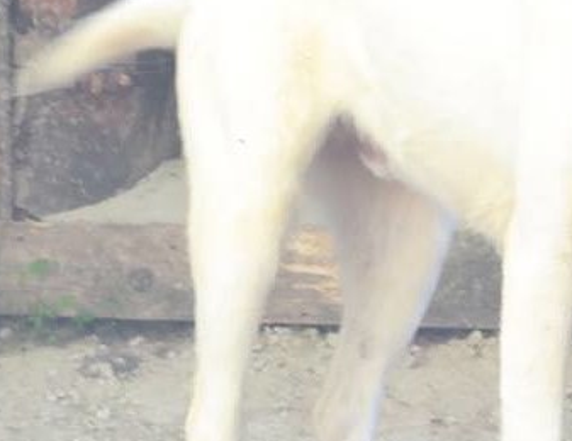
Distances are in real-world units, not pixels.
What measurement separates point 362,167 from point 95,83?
194cm

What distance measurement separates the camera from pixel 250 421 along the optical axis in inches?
221

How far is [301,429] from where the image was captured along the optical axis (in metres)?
5.60

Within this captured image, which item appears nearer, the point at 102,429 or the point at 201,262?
the point at 201,262

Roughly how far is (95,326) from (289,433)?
759 millimetres

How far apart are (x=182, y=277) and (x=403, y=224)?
171 cm

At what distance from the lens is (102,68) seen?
6.05 m

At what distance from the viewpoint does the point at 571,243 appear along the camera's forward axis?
132 inches

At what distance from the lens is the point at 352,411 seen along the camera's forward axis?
424 cm

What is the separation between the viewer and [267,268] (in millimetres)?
4083

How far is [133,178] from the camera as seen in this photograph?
20.2 feet

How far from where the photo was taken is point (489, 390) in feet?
18.4

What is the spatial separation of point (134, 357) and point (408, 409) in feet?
2.71

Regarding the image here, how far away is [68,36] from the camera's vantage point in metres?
4.49

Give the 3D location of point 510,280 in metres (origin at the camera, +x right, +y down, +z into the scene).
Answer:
(0.37, 0.10, 3.43)

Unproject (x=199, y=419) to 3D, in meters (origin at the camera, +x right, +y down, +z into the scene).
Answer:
(-0.17, 0.38, 4.06)

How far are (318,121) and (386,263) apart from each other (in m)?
0.38

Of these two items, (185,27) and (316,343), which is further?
(316,343)

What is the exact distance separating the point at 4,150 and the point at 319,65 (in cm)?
224

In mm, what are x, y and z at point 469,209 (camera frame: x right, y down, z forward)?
(328, -20, 3742)

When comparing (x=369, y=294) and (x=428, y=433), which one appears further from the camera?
(x=428, y=433)
